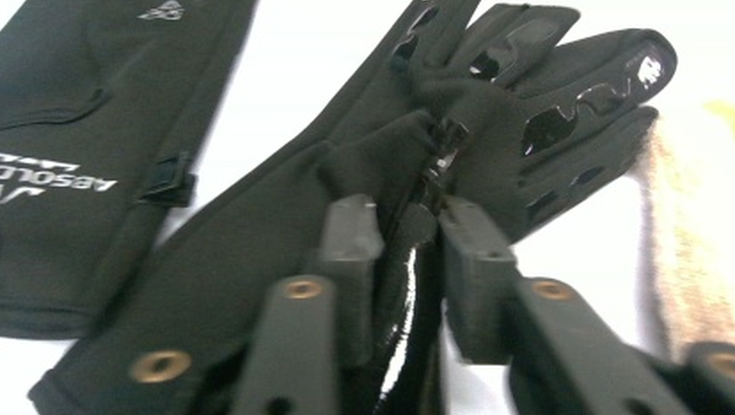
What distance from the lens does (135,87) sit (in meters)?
0.137

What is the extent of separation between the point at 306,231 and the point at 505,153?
0.199 ft

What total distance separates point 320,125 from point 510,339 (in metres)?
0.088

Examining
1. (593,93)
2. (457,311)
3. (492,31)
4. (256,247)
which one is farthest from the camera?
(492,31)

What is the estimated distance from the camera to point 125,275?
0.096m

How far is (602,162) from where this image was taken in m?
0.110

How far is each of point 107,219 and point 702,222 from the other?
164mm

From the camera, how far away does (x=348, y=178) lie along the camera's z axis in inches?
4.18

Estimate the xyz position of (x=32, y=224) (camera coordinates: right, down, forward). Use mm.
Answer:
(-96, 5, 110)

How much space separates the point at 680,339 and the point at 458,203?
2.38 inches

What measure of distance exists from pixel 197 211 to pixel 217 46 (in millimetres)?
82

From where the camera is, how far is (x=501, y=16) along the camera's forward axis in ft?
0.473

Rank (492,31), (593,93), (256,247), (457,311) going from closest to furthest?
(457,311) < (256,247) < (593,93) < (492,31)

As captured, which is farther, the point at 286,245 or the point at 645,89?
the point at 645,89

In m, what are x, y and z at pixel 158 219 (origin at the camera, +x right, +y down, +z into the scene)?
(-0.063, 0.004, 0.116)

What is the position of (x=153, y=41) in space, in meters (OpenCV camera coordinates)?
(-0.083, -0.064, 0.148)

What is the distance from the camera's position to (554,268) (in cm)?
10.1

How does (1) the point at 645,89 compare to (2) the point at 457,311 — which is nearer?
(2) the point at 457,311

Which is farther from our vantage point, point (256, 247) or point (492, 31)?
point (492, 31)

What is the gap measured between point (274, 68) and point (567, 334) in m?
0.140

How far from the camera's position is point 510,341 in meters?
0.068

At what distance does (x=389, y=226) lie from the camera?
0.096 m

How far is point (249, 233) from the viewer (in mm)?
97
